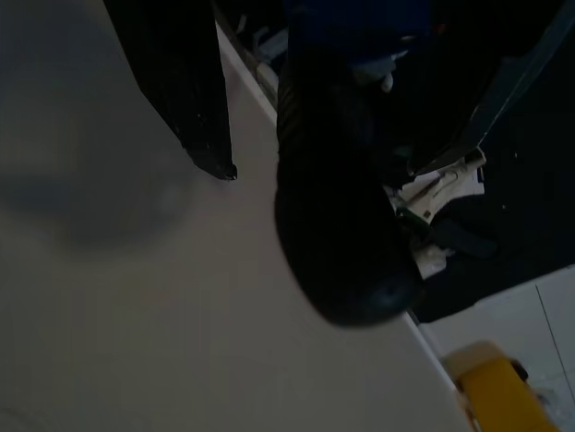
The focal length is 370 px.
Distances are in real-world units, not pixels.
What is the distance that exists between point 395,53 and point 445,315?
0.66 meters

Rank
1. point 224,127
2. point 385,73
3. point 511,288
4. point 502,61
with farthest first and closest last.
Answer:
point 511,288 → point 385,73 → point 224,127 → point 502,61

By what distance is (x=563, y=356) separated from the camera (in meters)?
1.02

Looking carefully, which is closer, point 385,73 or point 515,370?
point 385,73

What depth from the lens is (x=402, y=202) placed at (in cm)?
75.7

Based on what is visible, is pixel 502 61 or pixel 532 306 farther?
pixel 532 306

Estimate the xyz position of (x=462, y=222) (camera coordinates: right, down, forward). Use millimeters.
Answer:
(386, 15, 799)

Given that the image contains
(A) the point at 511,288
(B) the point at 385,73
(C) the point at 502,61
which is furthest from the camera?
(A) the point at 511,288

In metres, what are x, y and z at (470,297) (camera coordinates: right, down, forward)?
(0.461, 0.206, 0.910)

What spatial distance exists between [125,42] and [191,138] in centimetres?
2.4

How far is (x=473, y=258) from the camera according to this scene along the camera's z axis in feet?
2.77

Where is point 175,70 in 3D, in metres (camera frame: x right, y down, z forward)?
(-0.021, -0.027, 0.067)

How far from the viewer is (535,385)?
1.08 meters

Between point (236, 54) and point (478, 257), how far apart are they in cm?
67.9

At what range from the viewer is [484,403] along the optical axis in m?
0.97

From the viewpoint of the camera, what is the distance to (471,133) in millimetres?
80

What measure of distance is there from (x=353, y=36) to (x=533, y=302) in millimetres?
802

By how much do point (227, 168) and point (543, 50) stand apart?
72 mm

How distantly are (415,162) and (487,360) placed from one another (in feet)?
3.77

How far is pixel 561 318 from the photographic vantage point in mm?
954

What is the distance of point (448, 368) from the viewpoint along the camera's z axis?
1012 mm

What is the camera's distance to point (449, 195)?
0.74 meters

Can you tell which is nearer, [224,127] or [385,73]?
[224,127]
